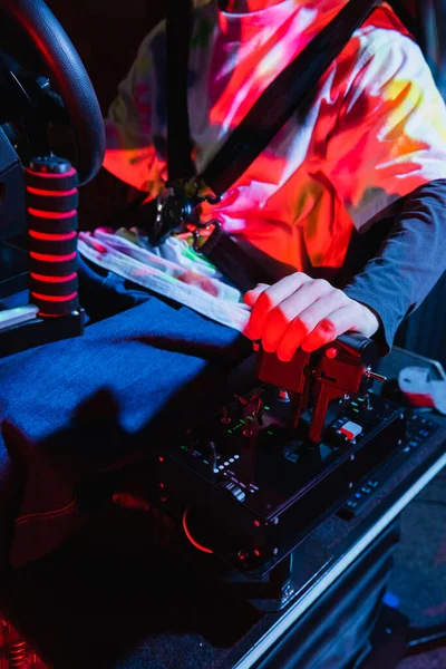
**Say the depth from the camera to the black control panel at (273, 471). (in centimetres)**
78.9 centimetres

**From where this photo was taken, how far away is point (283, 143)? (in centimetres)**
102.5 centimetres

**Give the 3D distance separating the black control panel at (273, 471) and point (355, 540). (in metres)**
0.189 metres

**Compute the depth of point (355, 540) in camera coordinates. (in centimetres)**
93.3 centimetres

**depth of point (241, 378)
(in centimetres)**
95.6 centimetres

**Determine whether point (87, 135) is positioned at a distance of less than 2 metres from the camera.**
yep

